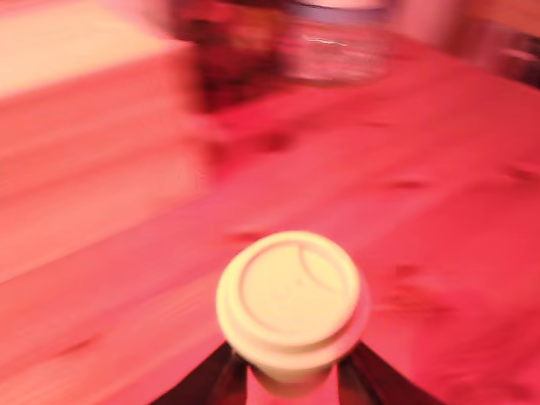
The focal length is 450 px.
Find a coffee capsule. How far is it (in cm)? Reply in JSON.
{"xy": [291, 295], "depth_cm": 10.4}
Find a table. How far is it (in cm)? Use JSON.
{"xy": [467, 218], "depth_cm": 38.8}
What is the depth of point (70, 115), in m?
0.30
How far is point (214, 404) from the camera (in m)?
0.09
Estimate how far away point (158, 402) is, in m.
0.09
